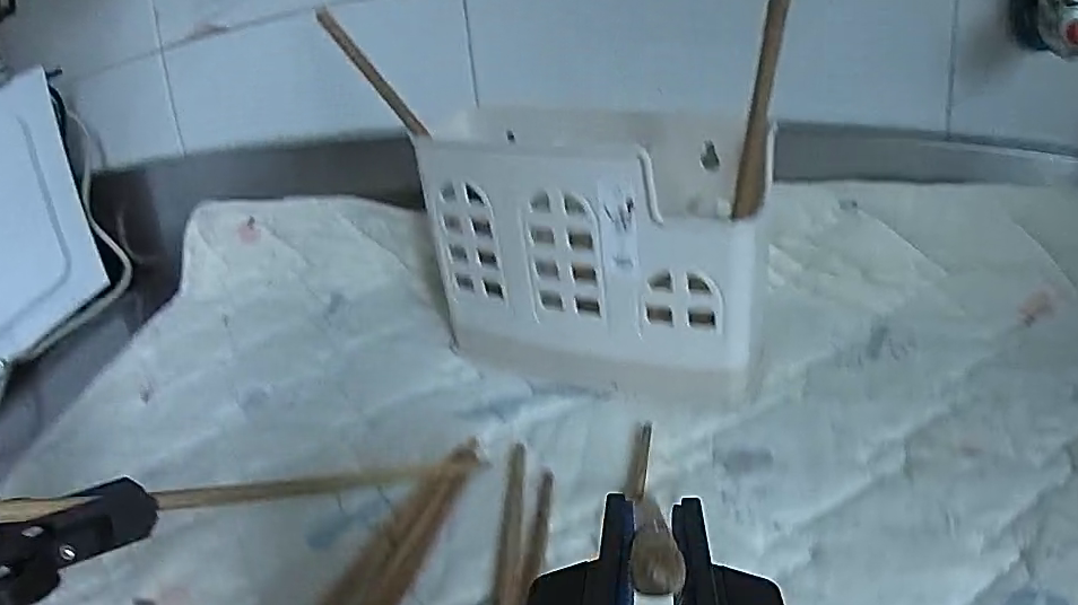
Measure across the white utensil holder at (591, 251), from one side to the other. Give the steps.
Actual size ≈ 15.4 cm
Edges: (582, 383), (593, 111)
Apparent size = √((593 − 582)² + (383 − 111)²) = 272 px
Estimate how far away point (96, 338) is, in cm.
52.2
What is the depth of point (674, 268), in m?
0.34
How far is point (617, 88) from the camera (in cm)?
45.3
